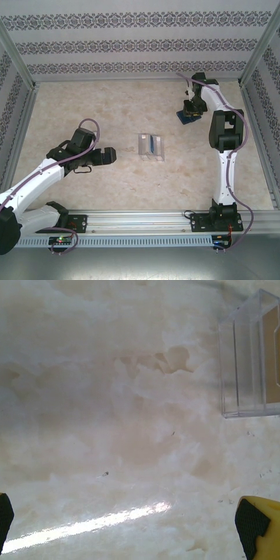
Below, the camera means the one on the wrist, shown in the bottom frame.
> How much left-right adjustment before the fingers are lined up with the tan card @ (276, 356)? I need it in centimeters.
right: 13.9
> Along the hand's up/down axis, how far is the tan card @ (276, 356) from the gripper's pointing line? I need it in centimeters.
up: 3.5
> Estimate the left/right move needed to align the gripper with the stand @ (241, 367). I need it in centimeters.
right: 13.7
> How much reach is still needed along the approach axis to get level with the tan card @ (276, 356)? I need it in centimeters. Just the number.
14.3
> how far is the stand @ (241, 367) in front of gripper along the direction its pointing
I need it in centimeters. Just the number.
19.5
